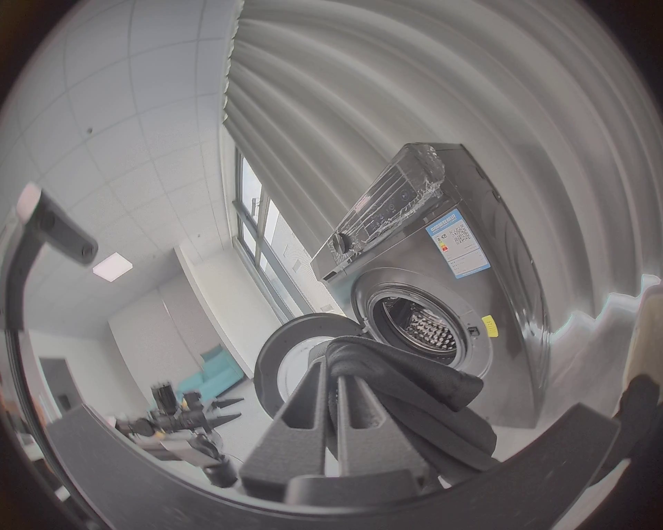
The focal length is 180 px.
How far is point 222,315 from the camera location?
3465mm

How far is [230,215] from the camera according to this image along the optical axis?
317.4 cm

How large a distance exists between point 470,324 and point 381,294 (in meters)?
0.237

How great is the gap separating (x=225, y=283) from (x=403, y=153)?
4365 millimetres

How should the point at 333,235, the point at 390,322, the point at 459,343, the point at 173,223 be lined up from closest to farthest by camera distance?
the point at 459,343 → the point at 333,235 → the point at 390,322 → the point at 173,223

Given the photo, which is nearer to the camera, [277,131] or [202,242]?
[277,131]

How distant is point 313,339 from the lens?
1.880 feet

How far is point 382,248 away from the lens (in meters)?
0.388

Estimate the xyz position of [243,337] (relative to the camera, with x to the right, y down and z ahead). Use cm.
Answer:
(-191.0, 158.6, 348.4)

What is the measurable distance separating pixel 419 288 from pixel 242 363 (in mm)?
3332

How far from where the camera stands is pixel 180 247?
2.806m

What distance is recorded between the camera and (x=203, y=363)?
9.917 feet

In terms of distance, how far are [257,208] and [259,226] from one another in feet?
1.216

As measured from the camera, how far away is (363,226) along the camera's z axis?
1.293 ft

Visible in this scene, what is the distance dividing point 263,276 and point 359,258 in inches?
152.19

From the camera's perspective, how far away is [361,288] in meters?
0.551

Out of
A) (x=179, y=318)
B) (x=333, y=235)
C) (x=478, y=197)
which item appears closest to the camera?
(x=478, y=197)

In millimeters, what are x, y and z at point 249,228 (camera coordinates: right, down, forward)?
(-1434, -629, 2929)

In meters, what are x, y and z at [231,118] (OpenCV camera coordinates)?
(-1.024, -1.493, 1.353)

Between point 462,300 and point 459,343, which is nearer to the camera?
point 462,300

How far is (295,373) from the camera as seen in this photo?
0.523 meters

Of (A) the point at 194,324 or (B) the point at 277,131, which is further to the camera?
(A) the point at 194,324

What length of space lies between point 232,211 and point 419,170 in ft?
11.940
